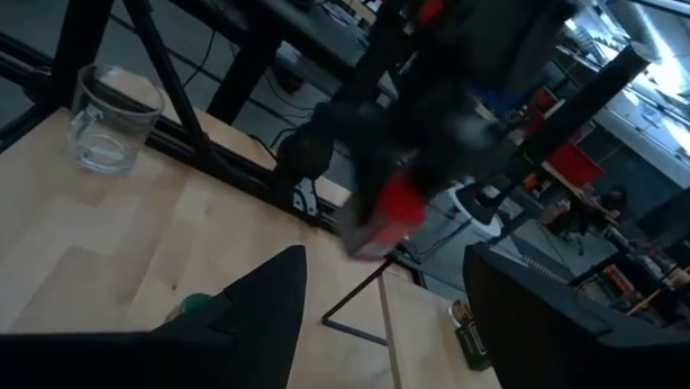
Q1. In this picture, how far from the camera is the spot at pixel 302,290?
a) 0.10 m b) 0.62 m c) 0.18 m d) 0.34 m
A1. a

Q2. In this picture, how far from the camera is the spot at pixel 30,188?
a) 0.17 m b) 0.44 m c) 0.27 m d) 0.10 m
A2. b

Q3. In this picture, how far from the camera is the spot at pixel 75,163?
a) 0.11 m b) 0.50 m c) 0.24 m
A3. b

